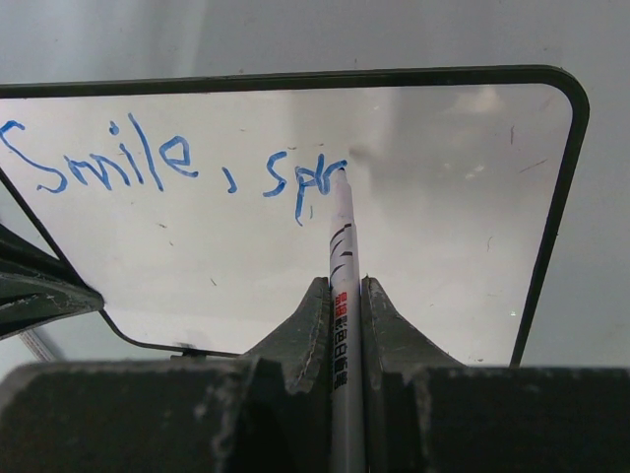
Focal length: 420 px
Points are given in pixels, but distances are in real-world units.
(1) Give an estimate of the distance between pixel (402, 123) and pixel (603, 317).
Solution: Approximately 8.7 in
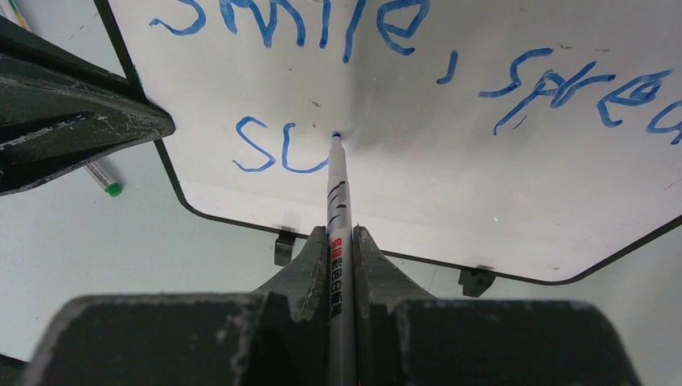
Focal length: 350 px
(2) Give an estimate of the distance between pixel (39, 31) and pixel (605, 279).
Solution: Approximately 19.6 in
